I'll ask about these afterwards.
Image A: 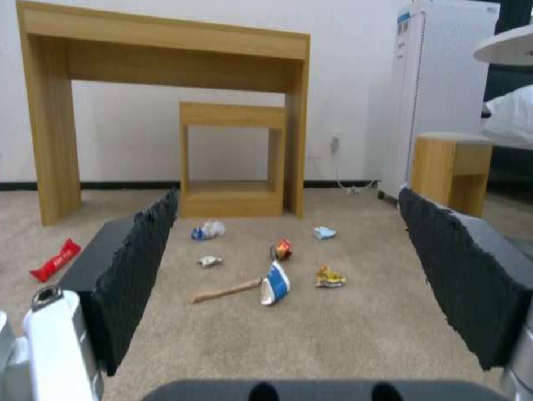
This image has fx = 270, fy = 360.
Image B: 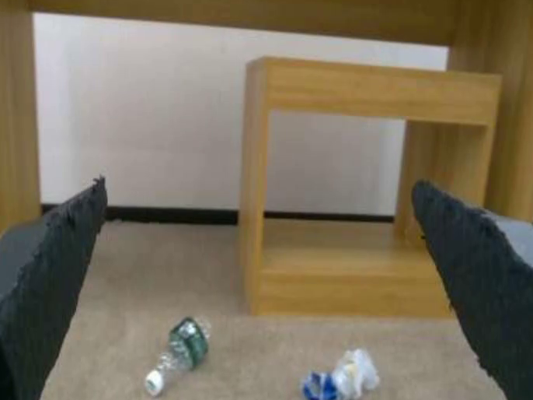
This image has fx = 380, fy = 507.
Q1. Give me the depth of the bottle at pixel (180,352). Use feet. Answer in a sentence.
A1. The distance between the lens and the bottle at pixel (180,352) is 2.4 ft.

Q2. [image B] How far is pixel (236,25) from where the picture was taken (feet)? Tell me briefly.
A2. Pixel (236,25) lies at roughly 3.7 ft from the camera.

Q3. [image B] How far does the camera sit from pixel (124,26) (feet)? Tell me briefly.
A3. Pixel (124,26) is at a depth of 4.4 ft.

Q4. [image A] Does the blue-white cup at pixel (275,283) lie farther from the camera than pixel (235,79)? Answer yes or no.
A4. No

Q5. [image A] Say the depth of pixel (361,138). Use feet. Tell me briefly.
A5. The distance from the camera to pixel (361,138) is 7.6 ft.

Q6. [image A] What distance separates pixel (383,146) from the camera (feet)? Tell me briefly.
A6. From the lens, pixel (383,146) is about 7.8 ft away.

